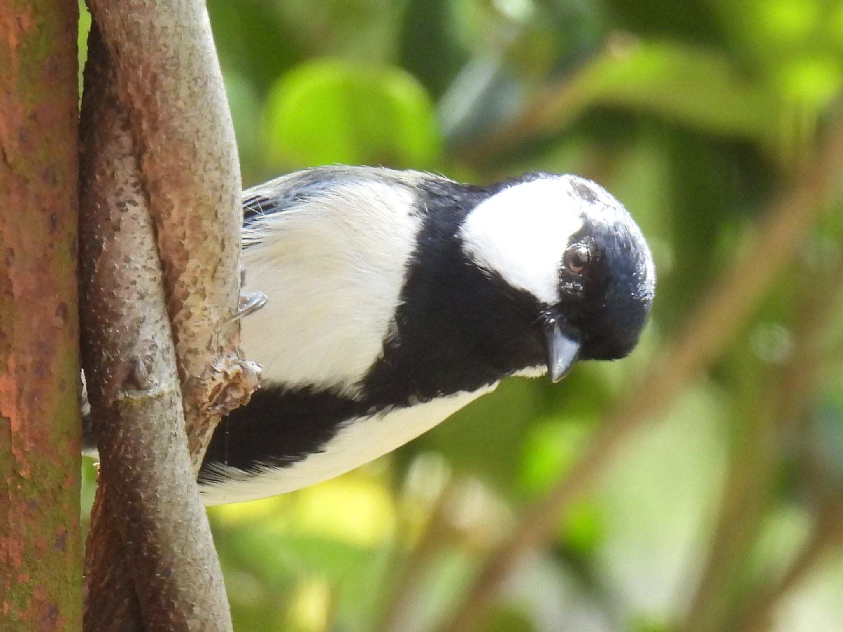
Input: Work out how far the black and white bird at 415,308 is from the camera's viewpoint.
Output: Around 0.275m.
Input: Hey, how wide's the black and white bird at 415,308?
Output: Maybe 0.045m.
